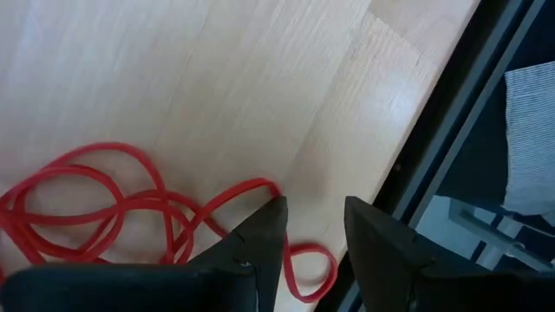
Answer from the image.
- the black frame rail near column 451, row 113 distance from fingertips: 7 centimeters.
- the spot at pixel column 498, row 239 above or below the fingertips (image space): Below.
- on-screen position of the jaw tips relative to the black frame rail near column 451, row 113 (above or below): Below.
